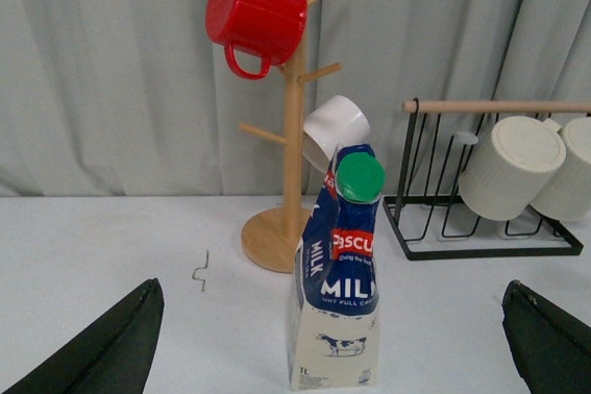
> Find how much the cup at pixel (256,13) is above or below the end effector axis, per the wrist camera. No need to be exact.
up 3 centimetres
> Is the cup at pixel (256,13) on the left or right of the gripper as seen in the photo?
left
> The cup at pixel (256,13): still ahead of the fingertips after they advance 60 centimetres in the direction they face?
no
